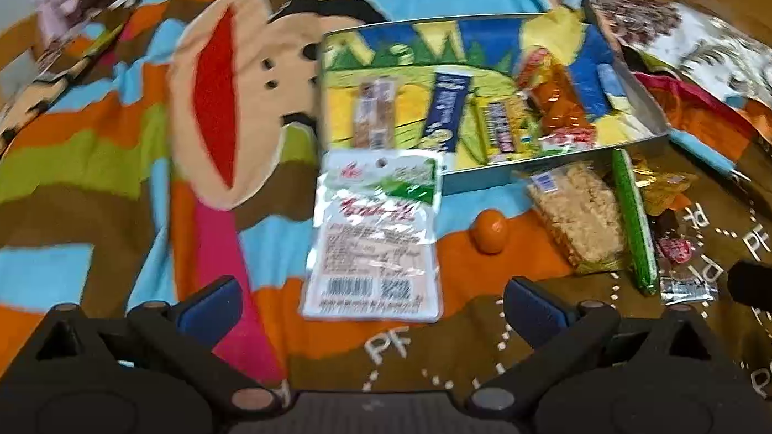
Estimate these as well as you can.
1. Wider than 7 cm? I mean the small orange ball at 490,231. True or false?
False.
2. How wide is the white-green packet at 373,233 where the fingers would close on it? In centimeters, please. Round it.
10 cm.
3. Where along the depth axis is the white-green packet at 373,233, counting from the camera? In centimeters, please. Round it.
32 cm.
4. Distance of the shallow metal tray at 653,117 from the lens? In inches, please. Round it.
15 in.
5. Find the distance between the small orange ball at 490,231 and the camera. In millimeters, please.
304 mm.
